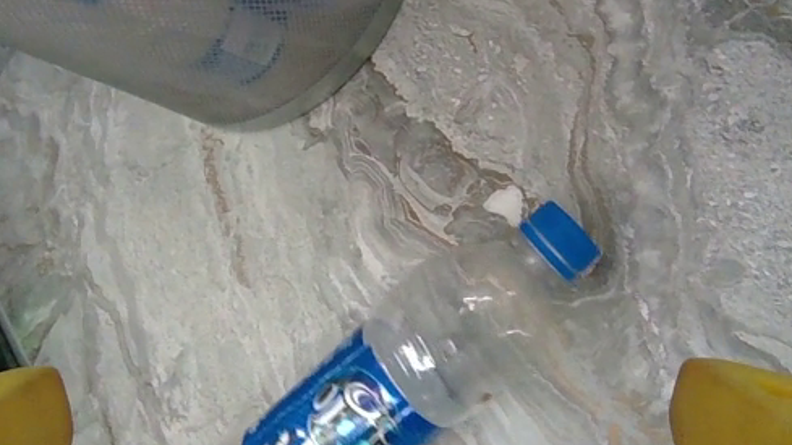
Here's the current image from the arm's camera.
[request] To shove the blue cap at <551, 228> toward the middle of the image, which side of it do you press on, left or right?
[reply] right
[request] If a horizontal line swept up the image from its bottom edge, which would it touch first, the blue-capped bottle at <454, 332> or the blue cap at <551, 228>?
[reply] the blue-capped bottle
